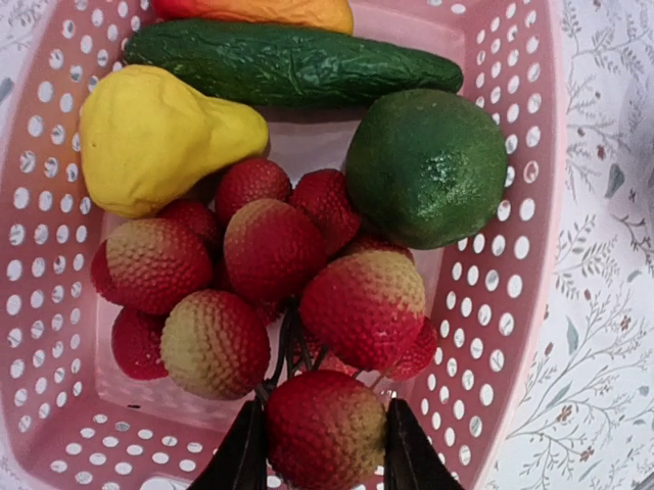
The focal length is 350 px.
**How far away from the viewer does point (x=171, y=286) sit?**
10.8 cm.

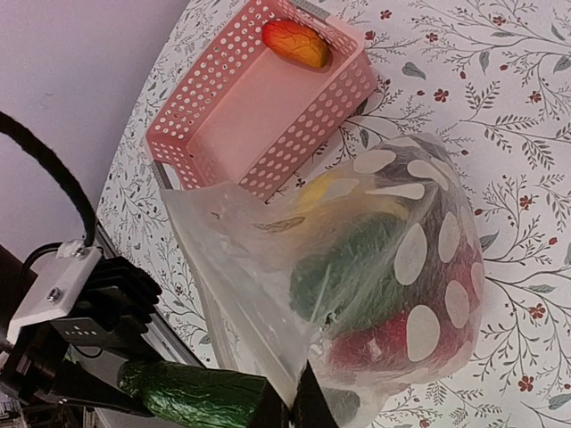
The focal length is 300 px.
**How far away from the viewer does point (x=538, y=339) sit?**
20.5 cm.

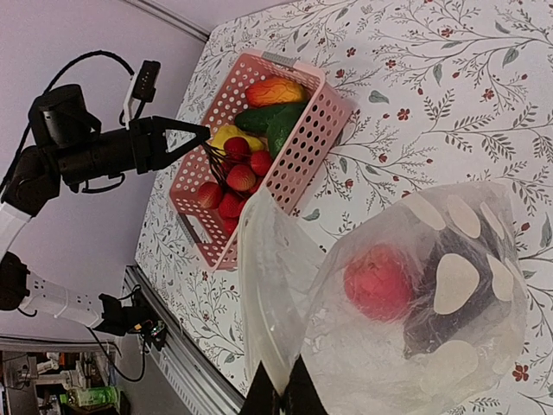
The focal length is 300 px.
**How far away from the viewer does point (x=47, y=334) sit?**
64.8 cm.

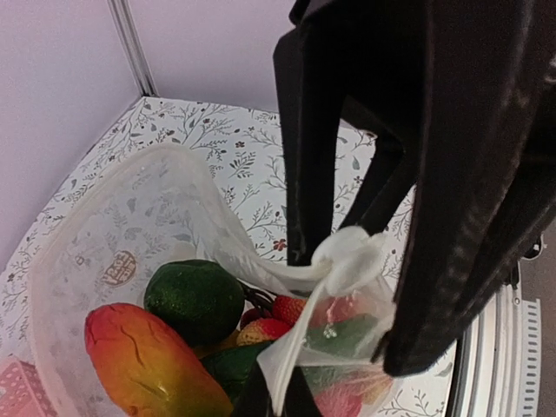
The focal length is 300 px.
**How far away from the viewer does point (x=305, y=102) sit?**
7.5 cm.

